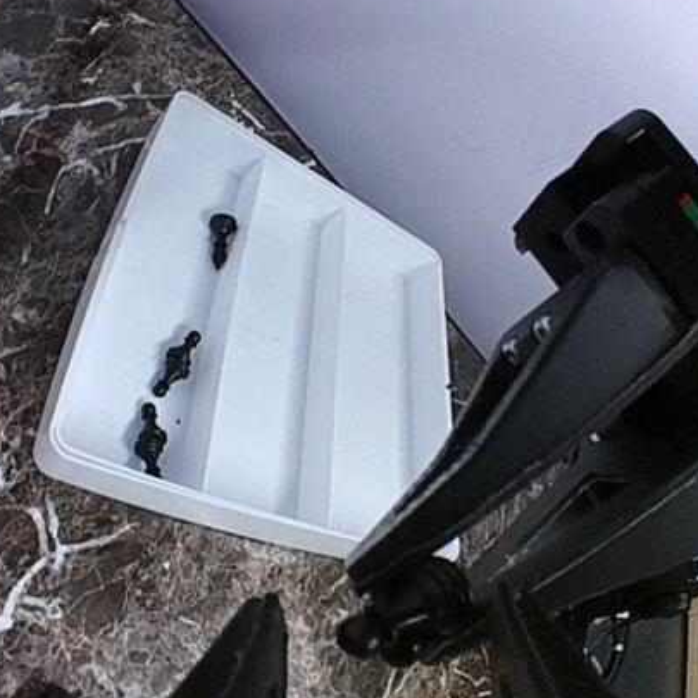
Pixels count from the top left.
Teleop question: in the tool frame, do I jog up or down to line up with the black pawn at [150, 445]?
Down
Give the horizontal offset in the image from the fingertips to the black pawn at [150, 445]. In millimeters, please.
Left: 121 mm
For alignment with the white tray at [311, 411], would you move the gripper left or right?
Left
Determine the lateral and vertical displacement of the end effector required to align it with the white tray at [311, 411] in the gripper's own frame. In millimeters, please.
Left: 46 mm, then down: 130 mm
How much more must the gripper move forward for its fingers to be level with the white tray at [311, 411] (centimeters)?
25.8 cm
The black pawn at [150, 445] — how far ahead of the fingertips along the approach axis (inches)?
6.8 in
